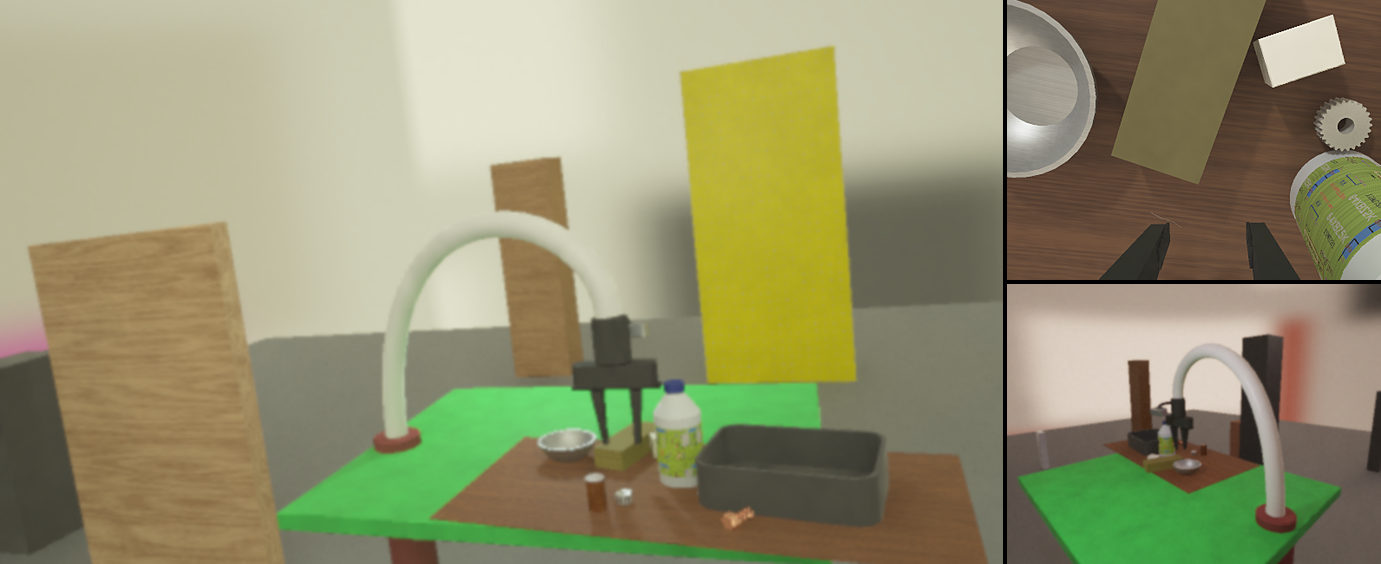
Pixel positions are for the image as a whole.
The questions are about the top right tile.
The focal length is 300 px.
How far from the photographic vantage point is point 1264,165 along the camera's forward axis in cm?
19.8

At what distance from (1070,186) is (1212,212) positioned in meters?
0.10

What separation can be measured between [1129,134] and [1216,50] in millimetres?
65

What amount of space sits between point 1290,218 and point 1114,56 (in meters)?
0.16

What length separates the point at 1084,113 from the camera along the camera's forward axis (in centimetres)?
18.7

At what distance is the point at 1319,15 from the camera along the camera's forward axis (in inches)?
6.65

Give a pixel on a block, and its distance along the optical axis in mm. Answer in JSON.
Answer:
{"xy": [1198, 40], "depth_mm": 150}

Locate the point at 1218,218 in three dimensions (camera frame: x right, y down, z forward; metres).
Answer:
(0.017, 0.054, 0.212)

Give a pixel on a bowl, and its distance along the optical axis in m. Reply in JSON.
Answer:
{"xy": [1016, 88], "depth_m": 0.196}

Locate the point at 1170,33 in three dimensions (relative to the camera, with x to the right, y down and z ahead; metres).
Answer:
(-0.012, -0.054, 0.151)

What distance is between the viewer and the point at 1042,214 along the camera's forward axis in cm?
22.3

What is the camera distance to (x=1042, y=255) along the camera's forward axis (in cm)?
23.2

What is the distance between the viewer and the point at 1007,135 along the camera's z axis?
0.646 feet

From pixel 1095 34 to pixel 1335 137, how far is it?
0.16 m

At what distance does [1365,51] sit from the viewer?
172mm

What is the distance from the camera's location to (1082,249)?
228 millimetres
